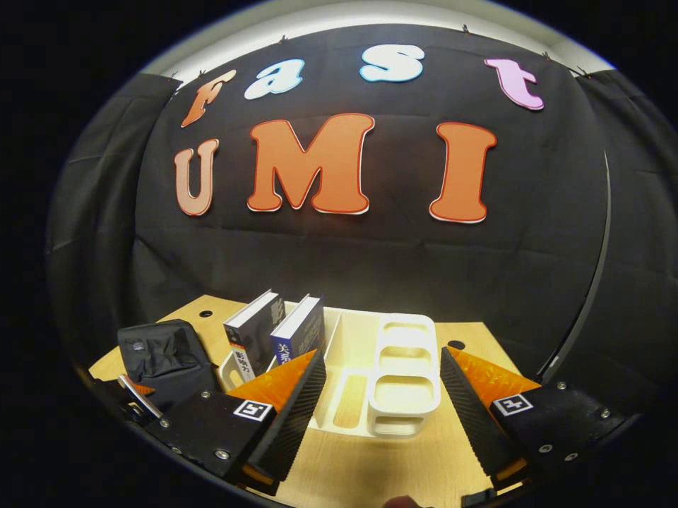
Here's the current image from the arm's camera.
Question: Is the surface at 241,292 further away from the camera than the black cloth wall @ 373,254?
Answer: yes

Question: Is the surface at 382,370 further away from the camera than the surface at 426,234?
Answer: no

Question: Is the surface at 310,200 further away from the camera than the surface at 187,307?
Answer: no

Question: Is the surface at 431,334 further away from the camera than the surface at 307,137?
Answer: no

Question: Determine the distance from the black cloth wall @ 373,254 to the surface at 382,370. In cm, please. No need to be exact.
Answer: 36 cm

